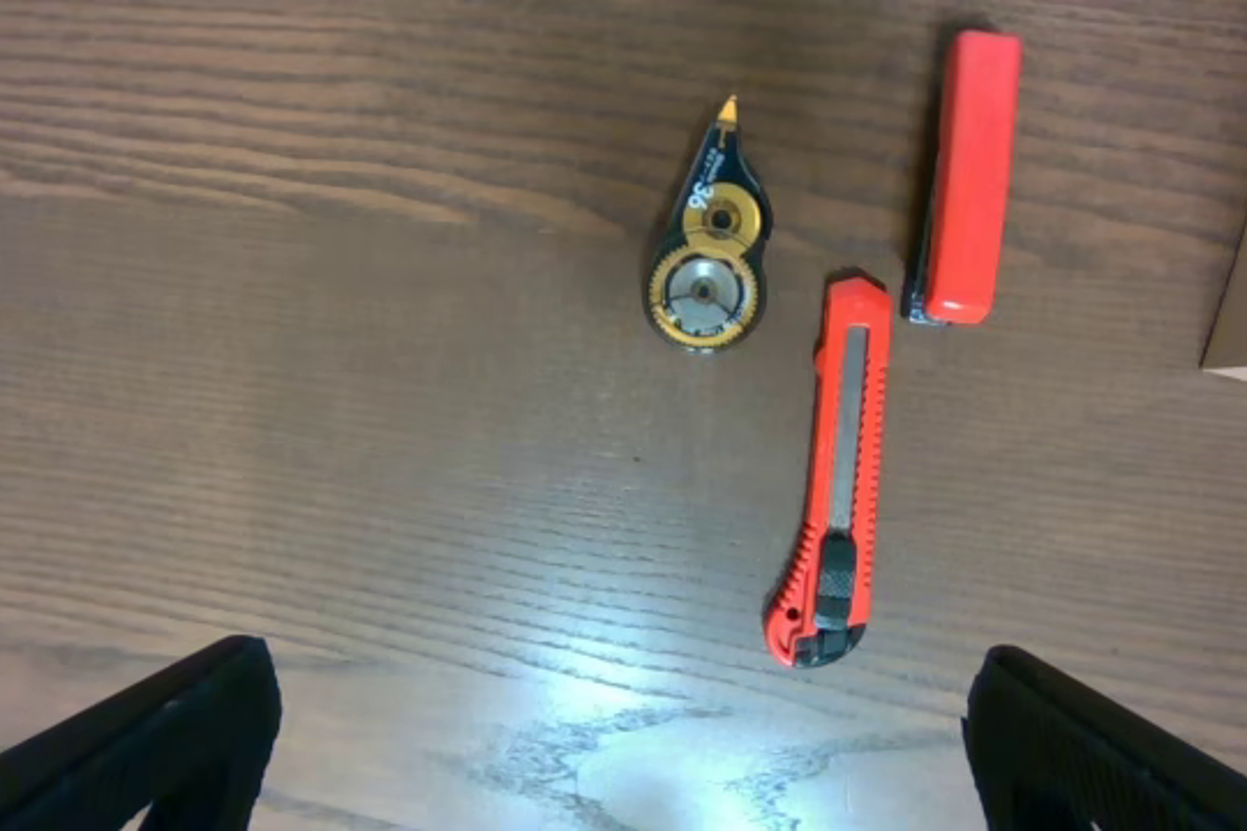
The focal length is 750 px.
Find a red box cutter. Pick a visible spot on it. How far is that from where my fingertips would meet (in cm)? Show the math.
Where the fingertips would meet: pixel (610, 682), depth ≈ 9.5 cm
Red box cutter: pixel (820, 603), depth ≈ 28.2 cm
Ahead = object depth − fingertip depth = 28.2 − 9.5 = 18.7 cm
Right of the fingertips ≈ 7.7 cm
Down from the fingertips ≈ 3.7 cm
Distance = √(ahead² + right² + down²) = √(18.7² + 7.7² + 3.7²) = 20.6 cm
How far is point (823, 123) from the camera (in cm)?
29.2
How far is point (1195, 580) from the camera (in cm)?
28.2
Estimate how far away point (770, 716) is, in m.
0.29
